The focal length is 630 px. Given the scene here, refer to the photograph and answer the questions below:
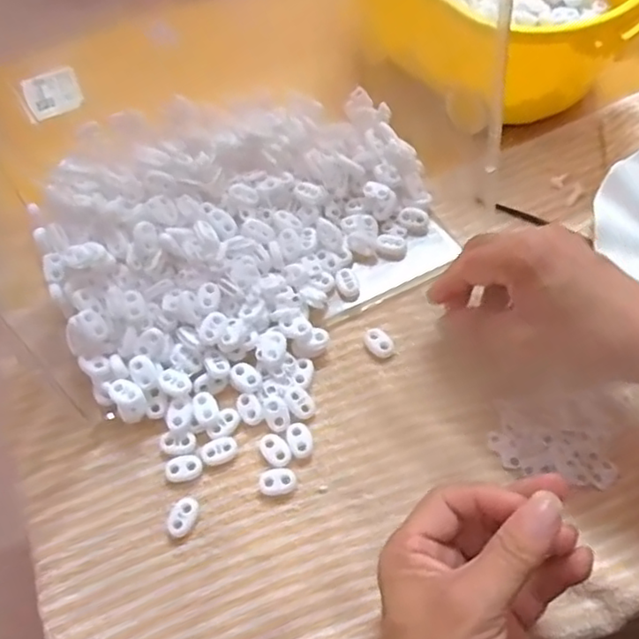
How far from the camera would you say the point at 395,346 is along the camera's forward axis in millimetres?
416

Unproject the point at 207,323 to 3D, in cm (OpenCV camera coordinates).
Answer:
(-7.2, 0.3, 40.2)

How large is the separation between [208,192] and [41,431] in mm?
194

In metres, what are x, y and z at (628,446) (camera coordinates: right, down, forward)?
(0.182, 0.075, 0.369)

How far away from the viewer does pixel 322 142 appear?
469 mm

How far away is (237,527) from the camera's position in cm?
36.8

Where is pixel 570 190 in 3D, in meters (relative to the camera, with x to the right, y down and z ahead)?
(0.187, -0.097, 0.467)

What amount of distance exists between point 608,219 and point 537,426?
161 millimetres

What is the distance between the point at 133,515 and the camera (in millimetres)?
378

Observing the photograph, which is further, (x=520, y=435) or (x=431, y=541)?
(x=520, y=435)

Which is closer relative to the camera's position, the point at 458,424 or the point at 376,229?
the point at 458,424

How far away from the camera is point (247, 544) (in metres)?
0.363

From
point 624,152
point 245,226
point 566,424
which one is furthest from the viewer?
point 624,152

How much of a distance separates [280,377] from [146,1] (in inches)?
56.45

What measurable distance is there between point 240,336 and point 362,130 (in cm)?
18.5

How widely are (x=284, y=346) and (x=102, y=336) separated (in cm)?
11.5

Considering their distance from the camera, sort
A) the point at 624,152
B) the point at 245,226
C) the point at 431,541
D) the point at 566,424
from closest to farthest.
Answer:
the point at 431,541
the point at 566,424
the point at 245,226
the point at 624,152

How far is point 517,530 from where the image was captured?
0.281 metres

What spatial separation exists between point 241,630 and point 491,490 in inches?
6.12

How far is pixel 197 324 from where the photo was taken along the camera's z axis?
0.406 m

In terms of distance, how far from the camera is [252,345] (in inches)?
16.05

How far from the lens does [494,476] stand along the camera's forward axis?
36.9 cm

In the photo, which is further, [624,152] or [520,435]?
[624,152]
